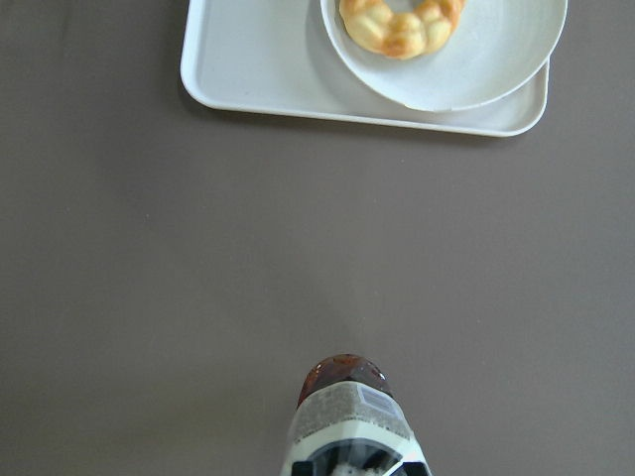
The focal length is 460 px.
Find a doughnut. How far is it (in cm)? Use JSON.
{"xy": [402, 19], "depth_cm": 36.7}
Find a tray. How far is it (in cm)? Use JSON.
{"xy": [249, 63], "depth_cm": 39.9}
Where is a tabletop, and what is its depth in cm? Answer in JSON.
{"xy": [149, 297], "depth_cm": 38.5}
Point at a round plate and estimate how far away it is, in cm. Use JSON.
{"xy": [495, 73], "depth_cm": 38.0}
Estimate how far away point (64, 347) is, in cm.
38.4
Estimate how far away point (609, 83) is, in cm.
38.6
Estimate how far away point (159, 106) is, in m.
0.400
